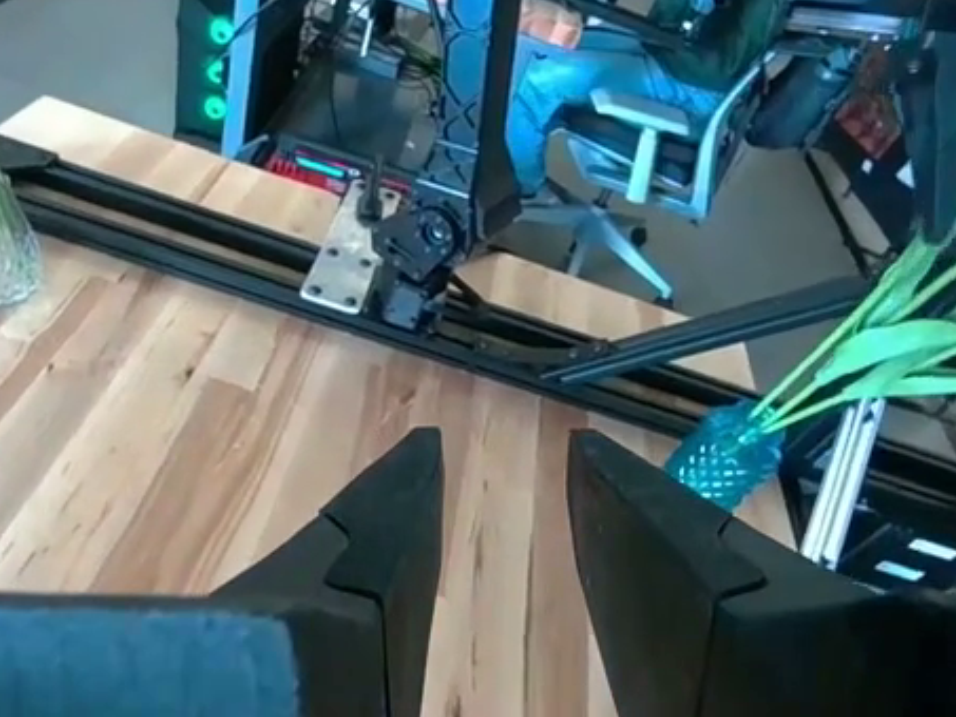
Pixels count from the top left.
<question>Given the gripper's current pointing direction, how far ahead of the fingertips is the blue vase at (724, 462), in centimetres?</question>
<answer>approximately 29.5 cm</answer>
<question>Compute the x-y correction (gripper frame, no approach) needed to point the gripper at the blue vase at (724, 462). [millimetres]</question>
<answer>right: 168 mm, then down: 168 mm</answer>
